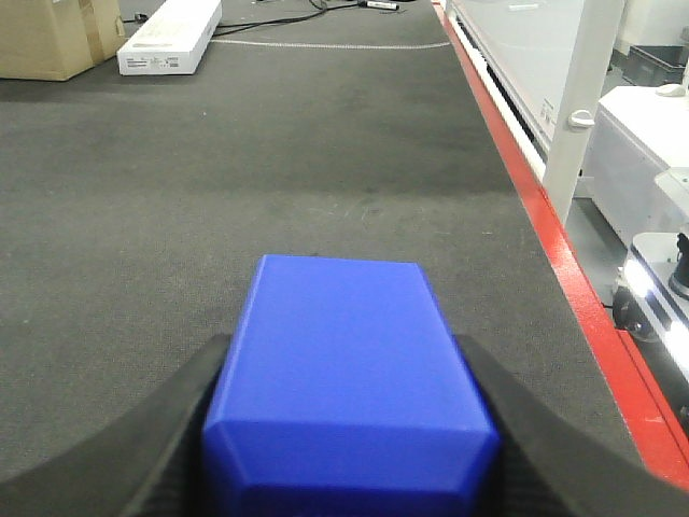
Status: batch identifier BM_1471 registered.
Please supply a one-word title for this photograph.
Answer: Grasp
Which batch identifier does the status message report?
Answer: The reported batch identifier is BM_1471.
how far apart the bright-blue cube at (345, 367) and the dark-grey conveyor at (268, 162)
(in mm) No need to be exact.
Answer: About 641 mm
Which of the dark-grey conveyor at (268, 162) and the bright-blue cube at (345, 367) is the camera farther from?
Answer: The dark-grey conveyor
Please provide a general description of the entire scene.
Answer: A bright-blue block is held in the foreground, in front of dark, blurred gripper fingers. Beyond it lies a flat, dark-grey surface with a red strip along its right side. A cardboard box, a long white box and some cables are visible towards the back, and white equipment stands on the right.
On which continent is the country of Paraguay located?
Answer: Paraguay is located in South America.
